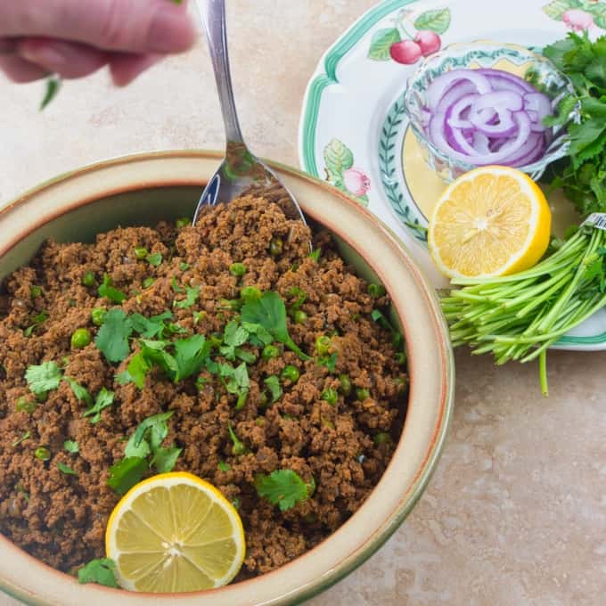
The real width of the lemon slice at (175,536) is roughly 58 mm.
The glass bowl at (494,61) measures 101 mm across.
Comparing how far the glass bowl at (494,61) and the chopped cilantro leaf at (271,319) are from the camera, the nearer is the chopped cilantro leaf.
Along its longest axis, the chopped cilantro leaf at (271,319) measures 36 mm.
